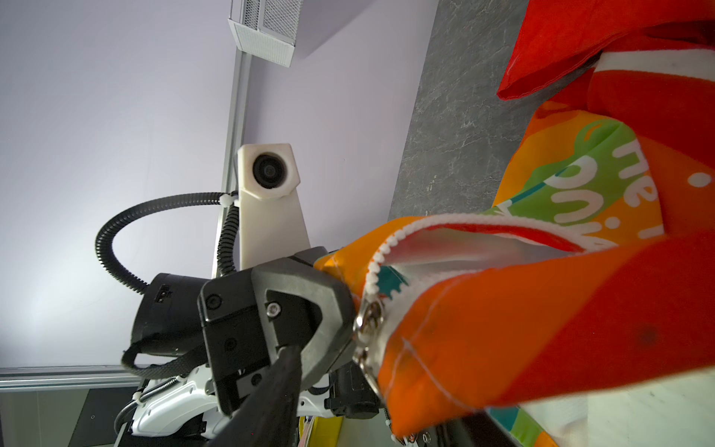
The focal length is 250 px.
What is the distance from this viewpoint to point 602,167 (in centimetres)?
16.2

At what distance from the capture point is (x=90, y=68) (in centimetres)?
47.0

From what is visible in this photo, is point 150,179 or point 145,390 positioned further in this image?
point 150,179

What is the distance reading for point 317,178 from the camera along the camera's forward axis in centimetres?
62.2

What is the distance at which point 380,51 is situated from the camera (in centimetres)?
58.0

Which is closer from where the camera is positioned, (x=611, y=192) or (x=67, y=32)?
(x=611, y=192)

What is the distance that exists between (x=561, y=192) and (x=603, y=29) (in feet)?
0.411

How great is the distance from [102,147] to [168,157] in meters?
0.113

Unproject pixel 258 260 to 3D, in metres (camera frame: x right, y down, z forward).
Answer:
(-0.063, 0.026, 0.152)

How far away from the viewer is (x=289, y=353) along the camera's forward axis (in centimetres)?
8.6

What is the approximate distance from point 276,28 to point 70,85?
420mm

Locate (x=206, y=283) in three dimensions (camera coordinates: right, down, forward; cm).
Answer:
(-8.2, 3.4, 13.3)

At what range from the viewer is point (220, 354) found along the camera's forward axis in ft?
0.428

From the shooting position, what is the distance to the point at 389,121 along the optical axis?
2.044 ft

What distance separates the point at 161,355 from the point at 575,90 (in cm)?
39.7

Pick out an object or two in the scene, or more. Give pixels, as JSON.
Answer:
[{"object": "metal slider", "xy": [365, 325]}]

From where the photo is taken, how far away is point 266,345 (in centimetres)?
13.3

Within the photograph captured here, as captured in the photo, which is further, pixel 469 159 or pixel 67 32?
pixel 67 32
